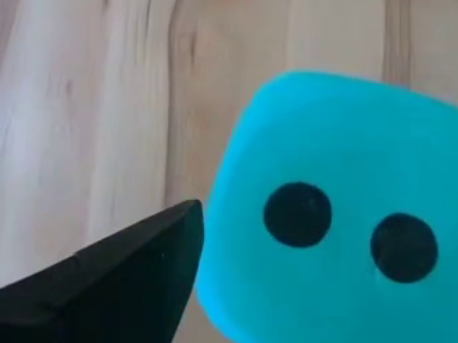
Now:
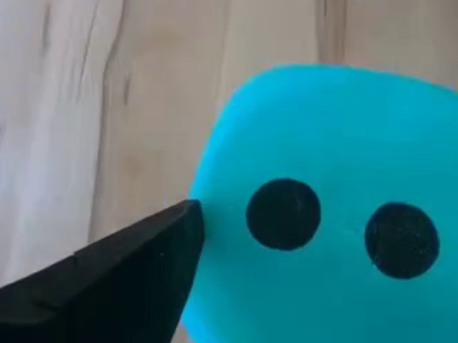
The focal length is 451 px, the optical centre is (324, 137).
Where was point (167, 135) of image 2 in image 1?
[236, 90]
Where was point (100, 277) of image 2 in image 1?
on the gripper
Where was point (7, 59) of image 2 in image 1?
[68, 17]
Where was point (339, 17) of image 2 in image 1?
out of view
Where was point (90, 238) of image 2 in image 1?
[167, 190]
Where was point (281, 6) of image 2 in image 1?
out of view
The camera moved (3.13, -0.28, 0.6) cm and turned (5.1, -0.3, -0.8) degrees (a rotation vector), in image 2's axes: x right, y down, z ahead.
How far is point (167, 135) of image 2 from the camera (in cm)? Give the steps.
Match in image 1: (236, 90)
Lens distortion: small
With the camera's turn undone = (236, 90) rotated by (-5.1, 0.3, 0.8) degrees = (239, 129)
Shift in x = 239 - 167 = 72 px
Pixels from centre = 239 - 324 = -85 px
Depth = (focal length · move right - pixels from centre · move ahead) / shift = (451 · 3.13 - (-85) · 0.6) / 72 = (1411.63 - (-51)) / 72 = 1462.63 / 72 = 20.3 cm
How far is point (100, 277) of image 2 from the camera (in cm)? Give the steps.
Match in image 1: it moves with the camera, so can't triangulate
Depth by eye ≈ 6.7 cm
